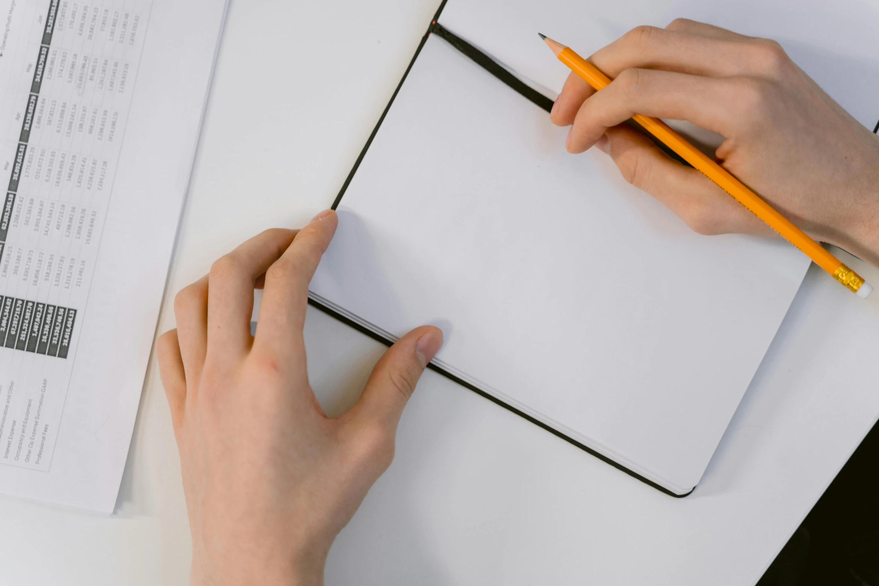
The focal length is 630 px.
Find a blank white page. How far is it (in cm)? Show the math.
Location: (551, 275)
Opposite edges: (368, 152), (741, 395)
Size in the image = sqrt((741 - 368)^2 + (395 - 152)^2) = 445 px
Real size ≈ 21.0 cm
Distance = focal length * real size / size in the image = 630 * 21.0 / 445 = 29.7 cm
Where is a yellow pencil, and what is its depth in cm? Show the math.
Location: (720, 178)
Opposite edges: (538, 33), (867, 294)
Size in the image = sqrt((867 - 538)^2 + (294 - 33)^2) = 420 px
Real size ≈ 18.2 cm
Distance = focal length * real size / size in the image = 630 * 18.2 / 420 = 27.3 cm
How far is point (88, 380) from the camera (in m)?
0.313
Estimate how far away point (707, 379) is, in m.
0.303
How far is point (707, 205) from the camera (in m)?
0.282
